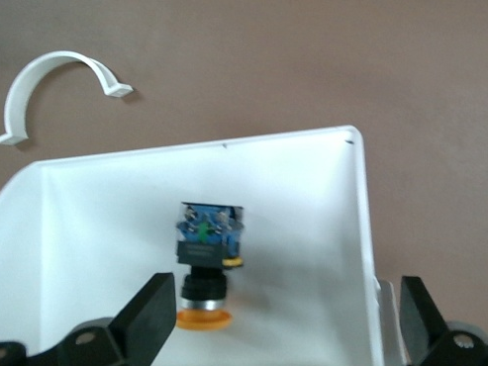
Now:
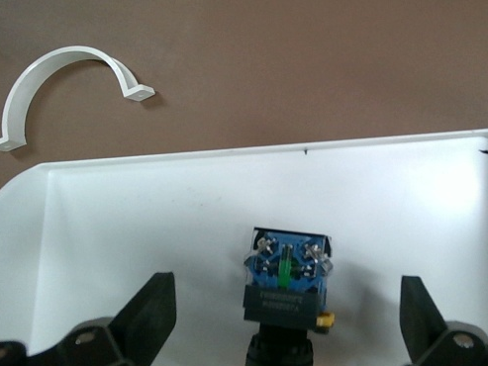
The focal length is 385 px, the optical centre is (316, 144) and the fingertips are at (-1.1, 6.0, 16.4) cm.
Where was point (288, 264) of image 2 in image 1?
[205, 226]
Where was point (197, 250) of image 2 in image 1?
[153, 220]
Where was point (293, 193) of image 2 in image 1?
[217, 176]
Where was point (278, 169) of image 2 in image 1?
[206, 160]
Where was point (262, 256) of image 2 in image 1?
[188, 221]
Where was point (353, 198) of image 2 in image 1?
[259, 178]
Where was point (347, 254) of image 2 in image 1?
[255, 217]
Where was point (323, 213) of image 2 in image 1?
[238, 189]
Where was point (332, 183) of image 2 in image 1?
[243, 168]
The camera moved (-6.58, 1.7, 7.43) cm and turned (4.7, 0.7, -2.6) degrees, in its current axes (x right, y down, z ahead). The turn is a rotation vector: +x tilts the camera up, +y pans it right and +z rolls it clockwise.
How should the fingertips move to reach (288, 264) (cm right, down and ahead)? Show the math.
In image 1: (205, 226)
Lens distortion: small
Corrected for the turn = (205, 226) rotated by (-4.7, -0.7, 2.6) degrees = (193, 255)
Disparity in x = 193 − 288 = -95 px
Pixels from centre = 193 − 316 = -123 px
Depth = (focal length × move right − pixels from centre × move ahead) ÷ disparity = (385 × (-6.58) − (-123) × 7.43) ÷ (-95) = (-2533.3 − (-913.89)) ÷ (-95) = -1619.41 ÷ (-95) = 17.0 cm
Right of the camera = (x − centre x) × depth ÷ focal length = (288 − 316) × 17.0 ÷ 385 = -1.2 cm
Down from the camera = (y − centre y) × depth ÷ focal length = (264 − 144) × 17.0 ÷ 385 = 5.3 cm
Offset = (right, down, depth) − fingertips = (-1.2, 5.3, 17.0) − (-1.1, 6.0, 16.4) = (-0.1, -0.7, 0.6) cm
If I closed now, would that point be between the fingertips? maybe
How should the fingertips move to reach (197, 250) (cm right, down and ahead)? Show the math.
In image 1: (153, 220)
Lens distortion: small
Corrected for the turn = (153, 220) rotated by (-4.7, -0.7, 2.6) degrees = (140, 246)
Disparity in x = 140 − 197 = -57 px
Pixels from centre = 140 − 316 = -176 px
Depth = (focal length × move right − pixels from centre × move ahead) ÷ disparity = (385 × (-6.58) − (-176) × 7.43) ÷ (-57) = (-2533.3 − (-1307.68)) ÷ (-57) = -1225.62 ÷ (-57) = 21.5 cm
Right of the camera = (x − centre x) × depth ÷ focal length = (197 − 316) × 21.5 ÷ 385 = -6.6 cm
Down from the camera = (y − centre y) × depth ÷ focal length = (250 − 144) × 21.5 ÷ 385 = 5.9 cm
Offset = (right, down, depth) − fingertips = (-6.6, 5.9, 21.5) − (-1.1, 6.0, 16.4) = (-5.5, -0.1, 5.1) cm
If I closed now, would that point be between the fingertips? no
